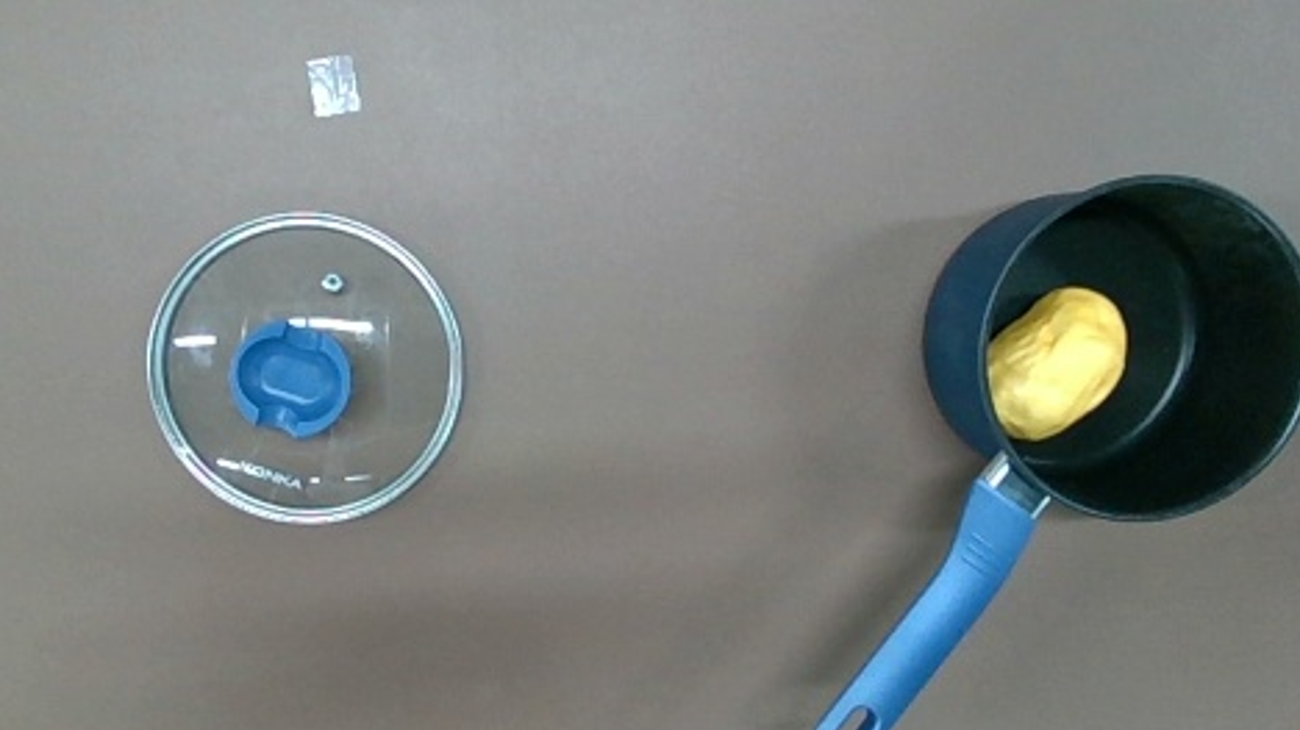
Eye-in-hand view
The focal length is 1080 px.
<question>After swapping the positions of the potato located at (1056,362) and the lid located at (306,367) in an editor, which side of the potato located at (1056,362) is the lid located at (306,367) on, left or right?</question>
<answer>right</answer>
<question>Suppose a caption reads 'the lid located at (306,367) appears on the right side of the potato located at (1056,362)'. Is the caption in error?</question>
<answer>yes</answer>
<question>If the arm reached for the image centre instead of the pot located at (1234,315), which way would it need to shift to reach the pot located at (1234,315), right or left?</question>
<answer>right</answer>
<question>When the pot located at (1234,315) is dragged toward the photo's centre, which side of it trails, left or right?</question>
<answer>right</answer>
